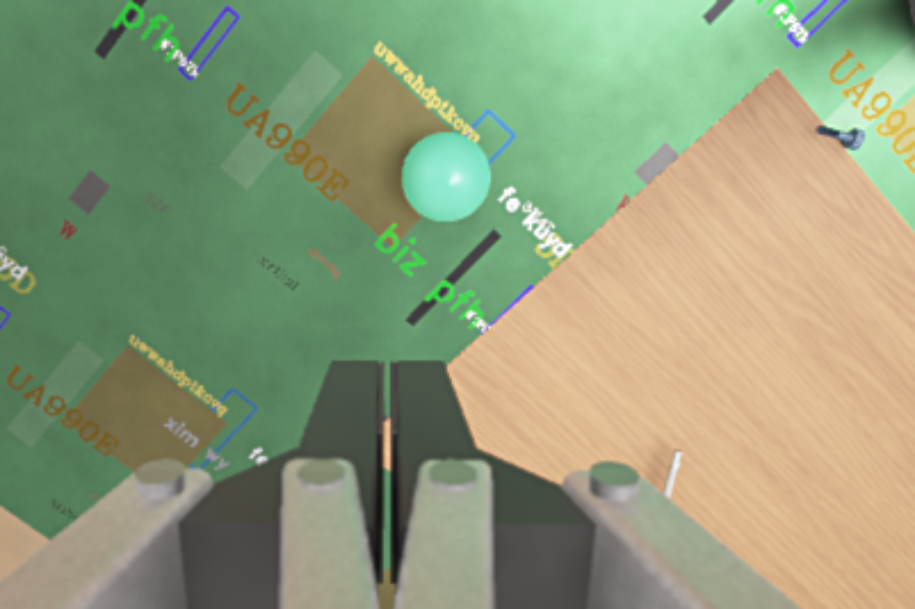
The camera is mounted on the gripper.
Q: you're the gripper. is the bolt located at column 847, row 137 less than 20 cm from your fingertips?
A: no
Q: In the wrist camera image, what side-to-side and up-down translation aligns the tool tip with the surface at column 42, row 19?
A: 15.8 cm left, 6.2 cm up
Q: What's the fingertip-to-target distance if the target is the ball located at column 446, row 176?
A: roughly 22.8 cm
